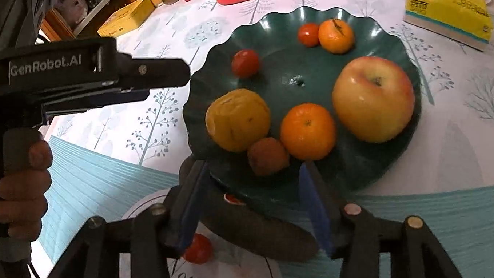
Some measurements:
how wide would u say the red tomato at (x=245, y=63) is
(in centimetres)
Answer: It's about 3.1 cm across.
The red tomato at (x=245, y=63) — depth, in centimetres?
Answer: Roughly 23.8 cm.
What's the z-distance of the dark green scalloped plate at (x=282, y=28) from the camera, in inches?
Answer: I'd say 10.9 in.
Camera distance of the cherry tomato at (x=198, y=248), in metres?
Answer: Maybe 0.148 m.
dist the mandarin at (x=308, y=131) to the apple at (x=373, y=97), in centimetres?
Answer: Close to 5.3 cm.
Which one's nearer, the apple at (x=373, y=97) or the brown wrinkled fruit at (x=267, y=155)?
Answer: the apple
